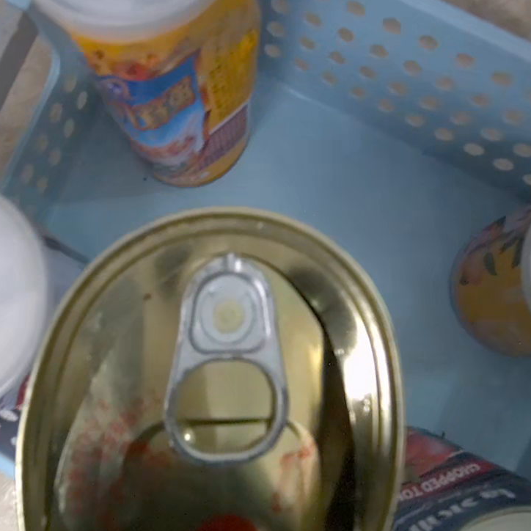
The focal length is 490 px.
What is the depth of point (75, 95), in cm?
24.5
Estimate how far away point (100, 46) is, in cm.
13.8
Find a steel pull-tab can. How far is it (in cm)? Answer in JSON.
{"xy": [218, 342], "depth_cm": 8.4}
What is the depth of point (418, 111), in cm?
22.9
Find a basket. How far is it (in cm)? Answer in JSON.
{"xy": [423, 122], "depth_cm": 23.5}
